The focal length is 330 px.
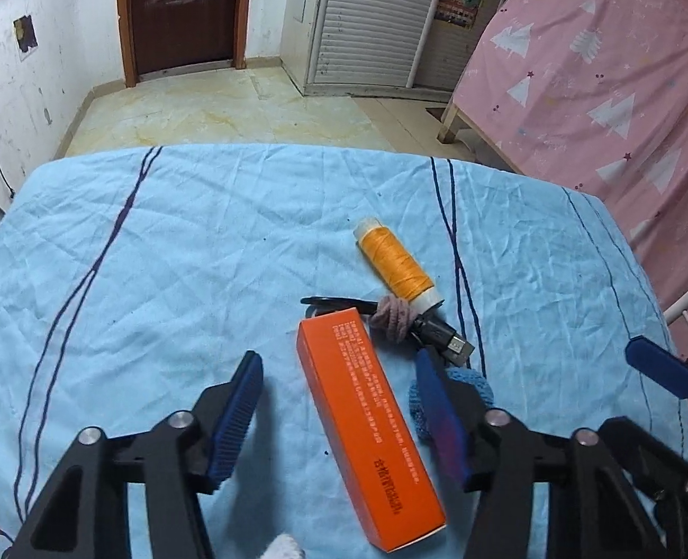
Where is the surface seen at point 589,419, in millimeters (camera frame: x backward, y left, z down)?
(-139, -146, 83)

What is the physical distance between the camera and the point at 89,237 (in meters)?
0.142

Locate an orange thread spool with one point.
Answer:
[393, 264]

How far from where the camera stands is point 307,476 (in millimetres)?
108

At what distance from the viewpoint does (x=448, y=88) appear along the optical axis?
6.857 feet

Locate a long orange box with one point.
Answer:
[368, 432]

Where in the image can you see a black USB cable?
[441, 338]

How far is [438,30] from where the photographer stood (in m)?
1.631

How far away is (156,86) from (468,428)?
245.7 centimetres

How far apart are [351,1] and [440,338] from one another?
76.56 inches

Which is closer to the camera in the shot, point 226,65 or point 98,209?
point 98,209

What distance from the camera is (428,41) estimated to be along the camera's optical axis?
1690mm

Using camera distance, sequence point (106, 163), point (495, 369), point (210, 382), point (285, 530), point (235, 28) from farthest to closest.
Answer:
point (235, 28) > point (106, 163) > point (495, 369) > point (210, 382) > point (285, 530)

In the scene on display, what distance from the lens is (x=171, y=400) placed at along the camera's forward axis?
112 mm

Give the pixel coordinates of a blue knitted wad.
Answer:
(481, 388)

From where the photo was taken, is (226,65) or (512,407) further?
(226,65)

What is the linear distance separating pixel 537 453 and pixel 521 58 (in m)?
1.674

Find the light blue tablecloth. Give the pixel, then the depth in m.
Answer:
(176,285), 0.141 m

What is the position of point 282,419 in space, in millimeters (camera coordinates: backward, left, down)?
(-119, 24, 56)

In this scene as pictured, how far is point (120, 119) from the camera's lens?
4.608 feet

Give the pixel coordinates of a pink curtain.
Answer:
(627, 74)

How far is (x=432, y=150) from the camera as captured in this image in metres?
1.661

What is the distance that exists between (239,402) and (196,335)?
0.174ft
